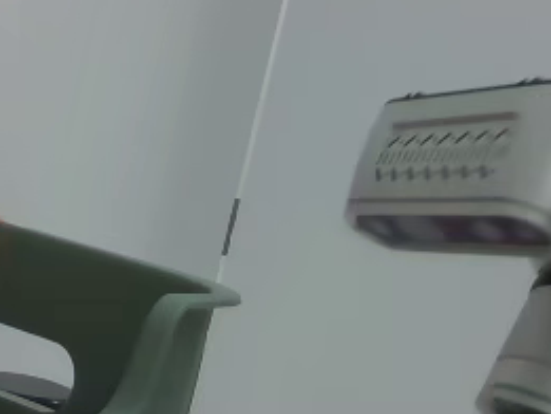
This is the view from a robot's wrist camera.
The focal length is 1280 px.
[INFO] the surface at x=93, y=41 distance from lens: 76.4 cm
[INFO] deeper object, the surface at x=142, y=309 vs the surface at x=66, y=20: The surface at x=66, y=20
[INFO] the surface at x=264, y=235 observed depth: 96.1 cm
